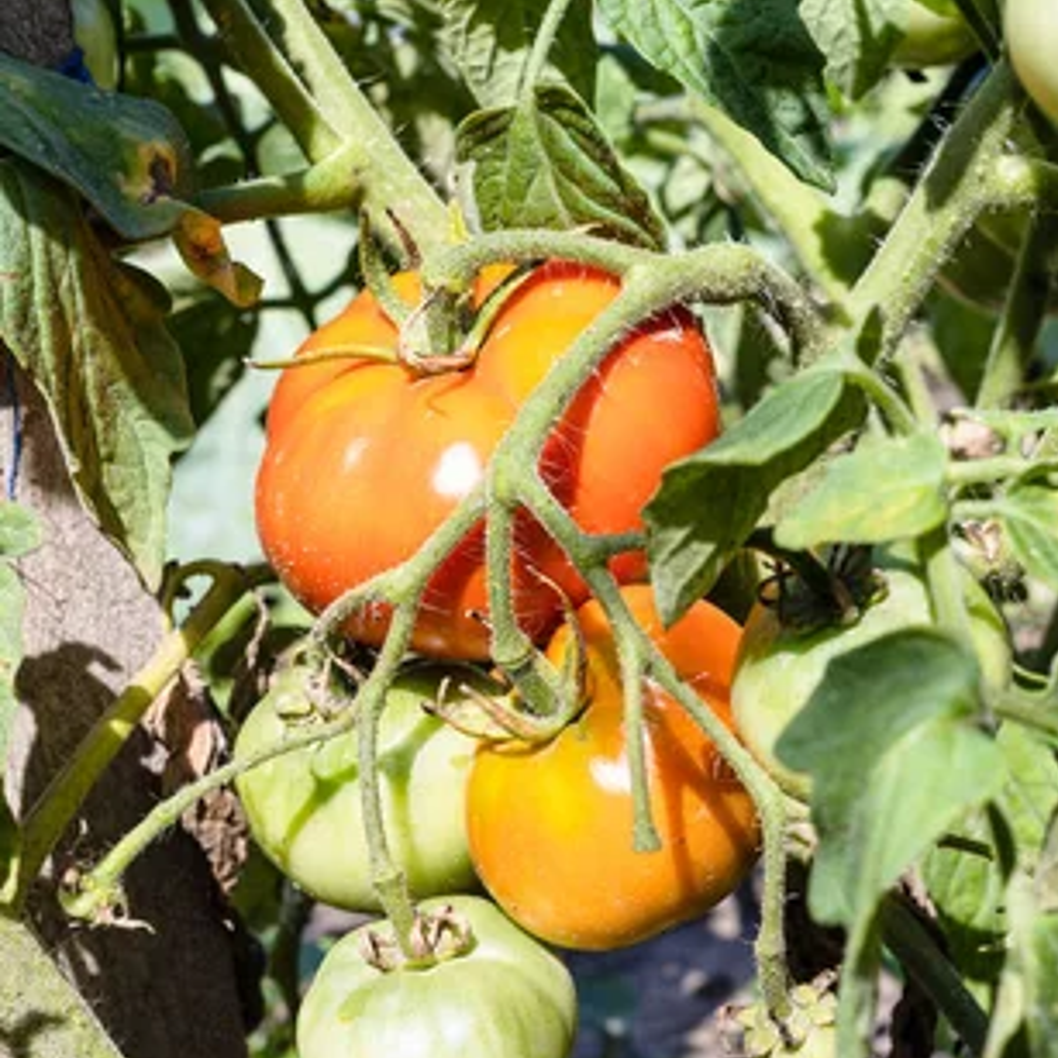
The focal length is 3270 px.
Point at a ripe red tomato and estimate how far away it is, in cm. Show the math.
Position in the image: (446, 442)
Edges: (260, 529), (711, 360)
Span in the image = sqrt((711 - 260)**2 + (529 - 360)**2) = 482 px
Actual span ~ 10.7 cm
Depth = focal length * actual span / span in the image = 3270 * 10.7 / 482 = 72.6 cm
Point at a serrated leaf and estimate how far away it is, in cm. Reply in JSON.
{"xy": [883, 794], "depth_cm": 54.2}
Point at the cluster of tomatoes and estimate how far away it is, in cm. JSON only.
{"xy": [466, 780], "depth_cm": 75.0}
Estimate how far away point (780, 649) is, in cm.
69.5
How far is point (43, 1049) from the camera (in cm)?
71.5
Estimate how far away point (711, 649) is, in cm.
73.8
